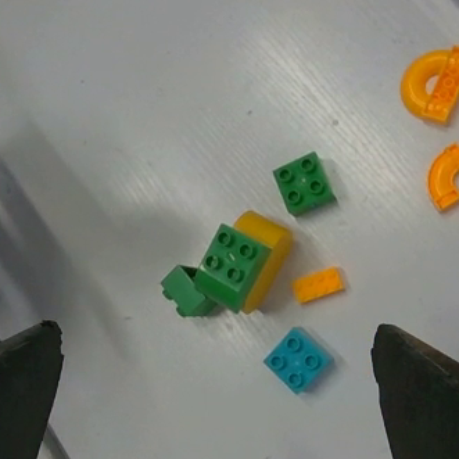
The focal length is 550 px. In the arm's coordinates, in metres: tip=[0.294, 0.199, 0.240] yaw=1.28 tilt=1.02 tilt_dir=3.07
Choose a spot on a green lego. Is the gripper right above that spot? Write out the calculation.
Green lego: at (301, 180)
Spot straight below the gripper: (345, 329)
Error right in the picture ≈ -0.023 m
Error up in the picture ≈ 0.098 m
Picture right, in the arm's axes = (cos(yaw), sin(yaw)) = (cos(1.28), sin(1.28)) = (0.287, 0.958)
Picture up, in the arm's axes = (-sin(yaw), cos(yaw)) = (-0.958, 0.287)
Move = error right * picture right + error up * picture up = -0.023 * (0.287, 0.958) + 0.098 * (-0.958, 0.287) = (-0.100, 0.006) m
Goal = tip + move = (0.294, 0.199) + (-0.100, 0.006) = (0.194, 0.205) m
Length of the move = sqrt((-0.100)^2 + 0.006^2) = 0.100 m
Lined up (within 0.02 m)? 0.100 >= 0.02, so no
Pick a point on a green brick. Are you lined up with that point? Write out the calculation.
Green brick: at (178, 286)
Spot straight below the gripper: (345, 329)
Error right in the picture ≈ -0.108 m
Error up in the picture ≈ 0.030 m
Picture right, in the arm's axes = (cos(yaw), sin(yaw)) = (cos(1.28), sin(1.28)) = (0.287, 0.958)
Picture up, in the arm's axes = (-sin(yaw), cos(yaw)) = (-0.958, 0.287)
Move = error right * picture right + error up * picture up = -0.108 * (0.287, 0.958) + 0.030 * (-0.958, 0.287) = (-0.060, -0.095) m
Goal = tip + move = (0.294, 0.199) + (-0.060, -0.095) = (0.234, 0.104) m
Length of the move = sqrt((-0.060)^2 + (-0.095)^2) = 0.112 m
Lined up (within 0.02 m)? 0.112 >= 0.02, so no
